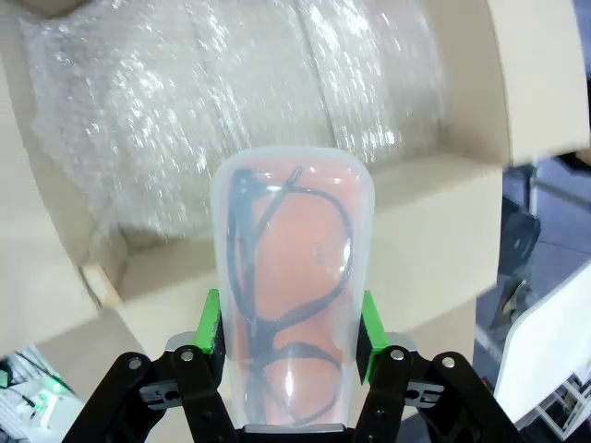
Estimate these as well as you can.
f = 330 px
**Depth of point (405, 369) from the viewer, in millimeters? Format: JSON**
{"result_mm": 93}

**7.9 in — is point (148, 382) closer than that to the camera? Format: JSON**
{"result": true}

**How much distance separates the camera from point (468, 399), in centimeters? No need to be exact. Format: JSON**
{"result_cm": 8}

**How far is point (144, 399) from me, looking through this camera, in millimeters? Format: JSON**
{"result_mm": 87}

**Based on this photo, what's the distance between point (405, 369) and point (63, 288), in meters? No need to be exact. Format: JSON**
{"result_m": 0.21}

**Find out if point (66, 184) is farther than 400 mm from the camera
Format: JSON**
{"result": false}

